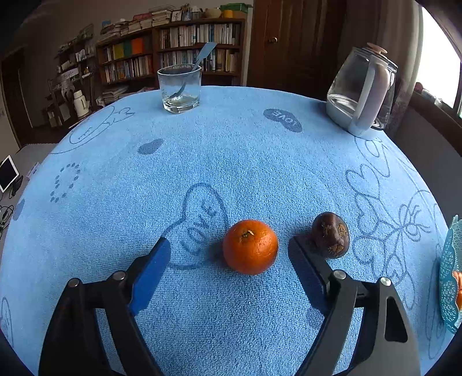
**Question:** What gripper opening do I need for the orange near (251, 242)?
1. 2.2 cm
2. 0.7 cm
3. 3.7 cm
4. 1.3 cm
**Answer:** 3

